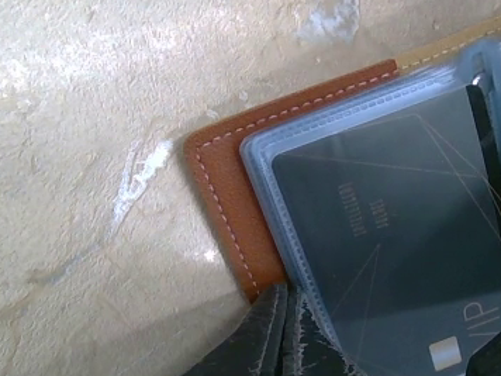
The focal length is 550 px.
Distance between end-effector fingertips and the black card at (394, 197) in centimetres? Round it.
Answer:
4
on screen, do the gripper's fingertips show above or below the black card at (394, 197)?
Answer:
below
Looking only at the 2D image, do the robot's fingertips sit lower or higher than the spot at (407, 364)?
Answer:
higher
